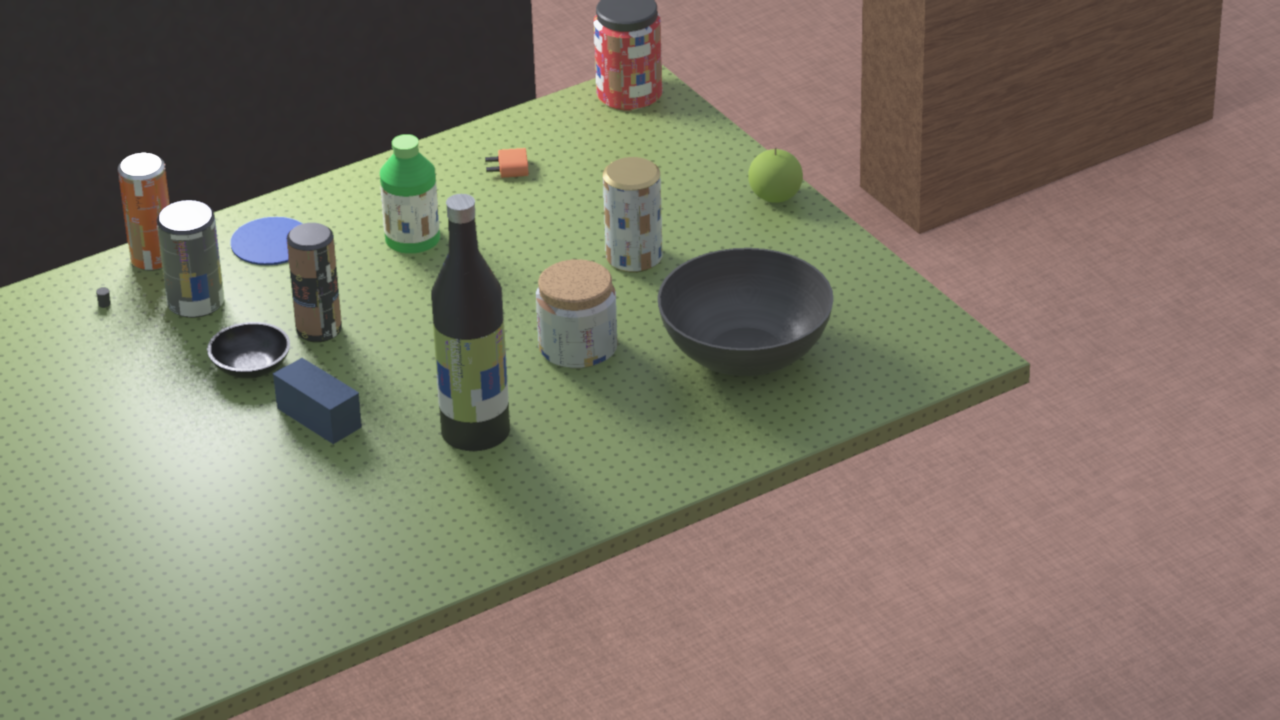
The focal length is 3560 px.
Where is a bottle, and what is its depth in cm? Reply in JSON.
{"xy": [409, 198], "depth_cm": 412.4}
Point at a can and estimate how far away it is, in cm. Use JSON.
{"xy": [633, 214], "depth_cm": 407.5}
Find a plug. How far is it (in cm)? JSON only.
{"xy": [509, 163], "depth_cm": 428.3}
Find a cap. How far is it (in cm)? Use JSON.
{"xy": [103, 297], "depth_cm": 408.9}
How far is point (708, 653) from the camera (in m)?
4.851
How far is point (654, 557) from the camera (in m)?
5.018
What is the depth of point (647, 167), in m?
4.083
